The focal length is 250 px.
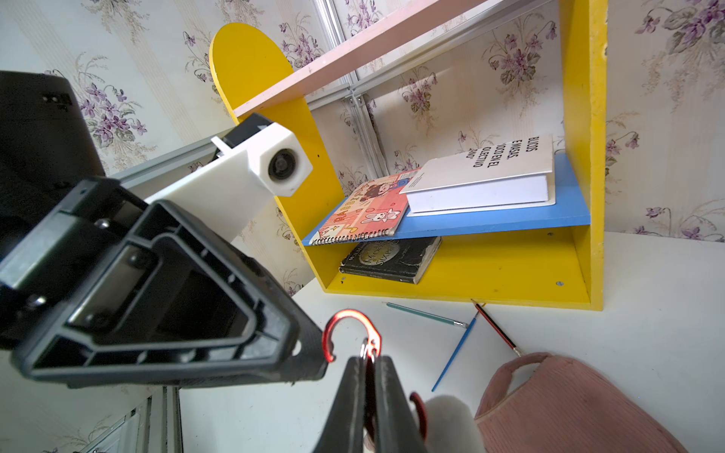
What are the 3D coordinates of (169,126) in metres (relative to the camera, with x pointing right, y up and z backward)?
(-0.406, 0.192, -0.527)

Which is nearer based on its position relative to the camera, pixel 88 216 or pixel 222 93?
pixel 88 216

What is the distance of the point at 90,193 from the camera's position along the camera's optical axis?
9.8 cm

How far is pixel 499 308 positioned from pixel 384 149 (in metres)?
0.56

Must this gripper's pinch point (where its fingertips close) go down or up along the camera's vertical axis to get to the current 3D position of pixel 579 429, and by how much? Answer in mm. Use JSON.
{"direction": "down", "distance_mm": 125}

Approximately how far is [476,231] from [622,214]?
31.7 centimetres

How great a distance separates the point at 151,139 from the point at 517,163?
674 millimetres

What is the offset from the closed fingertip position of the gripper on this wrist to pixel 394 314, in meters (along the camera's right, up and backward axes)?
(0.056, -0.106, -0.381)

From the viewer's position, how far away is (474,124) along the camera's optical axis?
580mm

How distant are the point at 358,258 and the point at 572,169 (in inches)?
17.52

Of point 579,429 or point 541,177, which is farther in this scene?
point 541,177

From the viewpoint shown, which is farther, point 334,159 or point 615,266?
point 334,159

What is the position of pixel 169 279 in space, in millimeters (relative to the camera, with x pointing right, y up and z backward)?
(-80, -21, -104)

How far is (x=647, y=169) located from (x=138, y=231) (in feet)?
2.08

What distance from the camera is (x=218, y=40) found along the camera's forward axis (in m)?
0.44

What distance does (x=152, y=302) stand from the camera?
98mm

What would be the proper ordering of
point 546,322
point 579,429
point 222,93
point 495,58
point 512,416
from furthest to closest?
point 495,58 > point 222,93 > point 546,322 > point 512,416 > point 579,429

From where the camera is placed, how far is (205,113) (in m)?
0.56

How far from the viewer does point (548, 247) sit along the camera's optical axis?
45.6 centimetres

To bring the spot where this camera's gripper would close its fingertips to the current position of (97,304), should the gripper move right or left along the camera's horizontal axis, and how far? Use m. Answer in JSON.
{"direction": "left", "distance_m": 0.093}

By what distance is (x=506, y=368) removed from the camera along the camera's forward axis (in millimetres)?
308

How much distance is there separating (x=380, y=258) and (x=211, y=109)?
495 mm

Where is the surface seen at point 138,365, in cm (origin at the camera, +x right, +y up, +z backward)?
(-7.3, -4.2, -8.1)

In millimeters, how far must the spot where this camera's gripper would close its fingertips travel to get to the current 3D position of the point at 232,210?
117

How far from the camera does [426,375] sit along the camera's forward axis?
359 millimetres

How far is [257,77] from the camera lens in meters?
0.50

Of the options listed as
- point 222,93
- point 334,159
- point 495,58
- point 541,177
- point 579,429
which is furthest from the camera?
point 334,159
